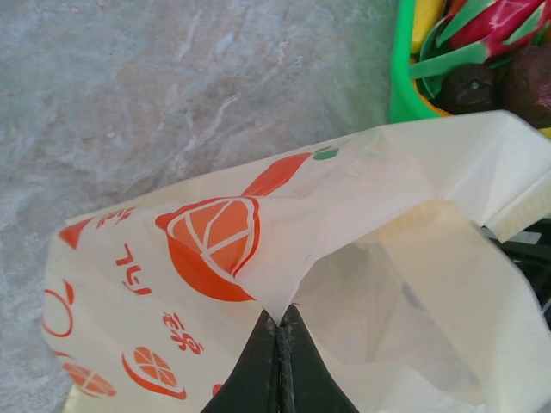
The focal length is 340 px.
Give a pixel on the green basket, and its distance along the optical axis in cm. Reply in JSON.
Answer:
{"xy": [400, 77], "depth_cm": 30.0}

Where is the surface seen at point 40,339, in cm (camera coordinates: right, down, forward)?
(-21.9, 12.3, 31.2)

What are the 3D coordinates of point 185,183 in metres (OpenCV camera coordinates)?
(-0.094, -0.026, 0.356)

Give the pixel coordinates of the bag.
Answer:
(370, 258)

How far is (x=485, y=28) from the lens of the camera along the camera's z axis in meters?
0.342

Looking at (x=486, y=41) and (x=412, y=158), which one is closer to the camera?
(x=412, y=158)

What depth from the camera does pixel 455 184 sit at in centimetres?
17.4

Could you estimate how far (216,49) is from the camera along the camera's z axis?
400mm

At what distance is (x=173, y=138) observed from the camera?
370 millimetres

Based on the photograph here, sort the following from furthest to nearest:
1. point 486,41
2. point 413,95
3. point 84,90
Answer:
1. point 84,90
2. point 486,41
3. point 413,95

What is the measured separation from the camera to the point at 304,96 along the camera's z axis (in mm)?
396

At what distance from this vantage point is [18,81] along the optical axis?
1.211ft

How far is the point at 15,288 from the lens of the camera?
321 millimetres

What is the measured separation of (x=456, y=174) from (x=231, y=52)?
1.046 feet

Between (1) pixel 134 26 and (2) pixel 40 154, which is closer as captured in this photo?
(2) pixel 40 154

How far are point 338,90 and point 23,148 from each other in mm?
354

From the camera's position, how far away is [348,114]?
0.396 meters

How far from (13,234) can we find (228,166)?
225 mm

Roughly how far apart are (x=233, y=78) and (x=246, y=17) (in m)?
0.088
